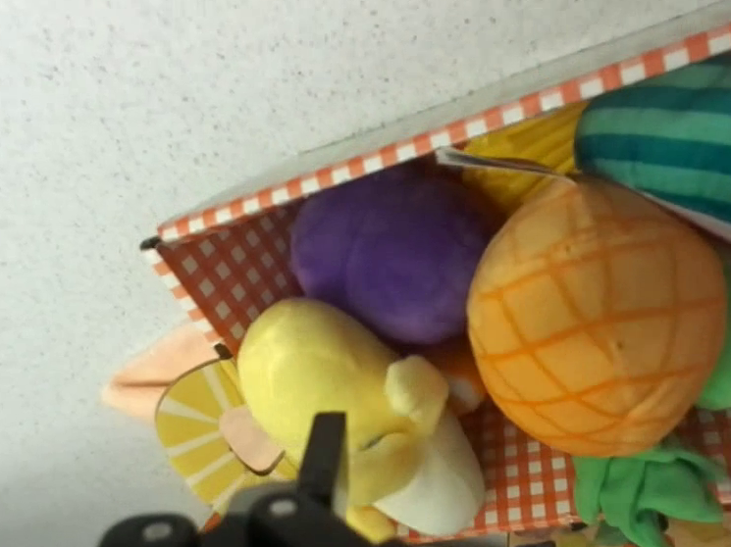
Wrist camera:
[request] Pick the nearer of the purple plush seen at (391, 234) and the orange pineapple plush seen at (596, 298).
Options: the orange pineapple plush | the purple plush
[reply] the orange pineapple plush
[request] From the camera, how far is the pale yellow banana plush seen at (317, 367)?
Options: 4 inches | 10 inches
[reply] 10 inches
[request] Check whether the orange pineapple plush seen at (596, 298) measures more than 5 inches from side to side.
Options: No | Yes
[reply] No
